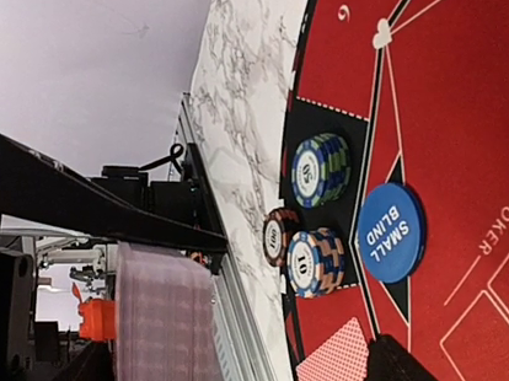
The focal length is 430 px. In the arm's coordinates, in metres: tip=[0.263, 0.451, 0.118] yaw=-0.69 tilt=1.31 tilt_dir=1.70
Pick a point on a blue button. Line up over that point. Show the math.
Blue button: pixel (390, 227)
Where the gripper would land: (502, 310)
Gap right in the picture ≈ -0.060 m
Gap up in the picture ≈ 0.038 m
Picture right, in the arm's axes = (cos(yaw), sin(yaw)) = (cos(-0.69), sin(-0.69)) = (0.771, -0.637)
Picture up, in the arm's axes = (-sin(yaw), cos(yaw)) = (0.637, 0.771)
Move = gap right × picture right + gap up × picture up = -0.060 × (0.771, -0.637) + 0.038 × (0.637, 0.771) = (-0.022, 0.068) m
Goal = tip + move = (0.263, 0.451) + (-0.022, 0.068) = (0.241, 0.519) m
Distance to move = √((-0.022)² + 0.068²) = 0.071 m
Lined up before the move (within 0.02 m)? 0.071 ≥ 0.02, so no
